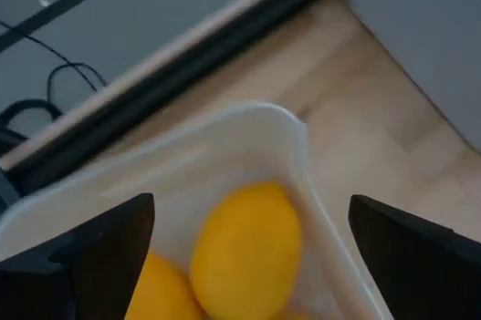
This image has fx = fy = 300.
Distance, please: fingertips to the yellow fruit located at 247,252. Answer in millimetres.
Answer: 42 mm
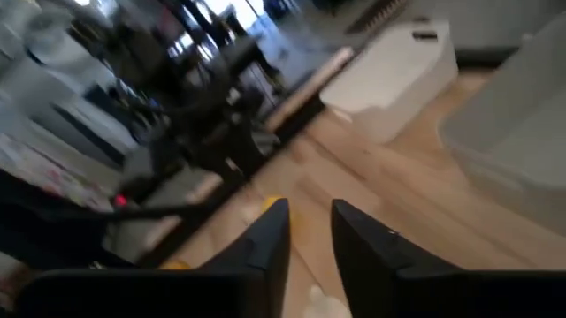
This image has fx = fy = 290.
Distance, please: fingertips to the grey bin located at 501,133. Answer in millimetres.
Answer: 326 mm
